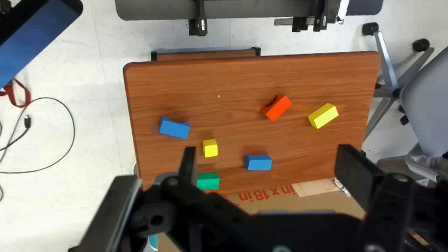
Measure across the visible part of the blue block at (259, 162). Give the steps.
True size ~ 7.0 cm
Edges: (244, 162), (272, 162)
Size in pixels = 272 - 244 = 28 px
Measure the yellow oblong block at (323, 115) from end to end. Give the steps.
True size ~ 7.0 cm
Edges: (311, 123), (336, 107)
Size in pixels = sqrt((336 - 311)**2 + (123 - 107)**2) = 30 px
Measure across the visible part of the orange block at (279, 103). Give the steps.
True size ~ 6.7 cm
Edges: (266, 117), (287, 96)
Size in pixels = sqrt((287 - 266)**2 + (117 - 96)**2) = 30 px
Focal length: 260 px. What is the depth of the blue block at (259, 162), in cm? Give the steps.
Distance = focal length * true size / size in pixels = 260 * 7.0 / 28 = 65.0 cm
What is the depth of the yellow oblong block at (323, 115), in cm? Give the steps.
Distance = focal length * true size / size in pixels = 260 * 7.0 / 30 = 60.7 cm
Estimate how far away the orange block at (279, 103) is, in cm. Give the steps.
Distance = focal length * true size / size in pixels = 260 * 6.7 / 30 = 58.1 cm
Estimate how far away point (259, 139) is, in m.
0.64
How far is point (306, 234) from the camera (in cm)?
8.6
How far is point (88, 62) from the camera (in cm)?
112.9
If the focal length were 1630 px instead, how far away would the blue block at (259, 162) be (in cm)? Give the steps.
Distance = focal length * true size / size in pixels = 1630 * 7.0 / 28 = 407.5 cm
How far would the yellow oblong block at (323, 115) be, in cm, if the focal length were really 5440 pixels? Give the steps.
Distance = focal length * true size / size in pixels = 5440 * 7.0 / 30 = 1269.3 cm
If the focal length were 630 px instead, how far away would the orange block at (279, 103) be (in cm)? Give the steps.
Distance = focal length * true size / size in pixels = 630 * 6.7 / 30 = 140.7 cm
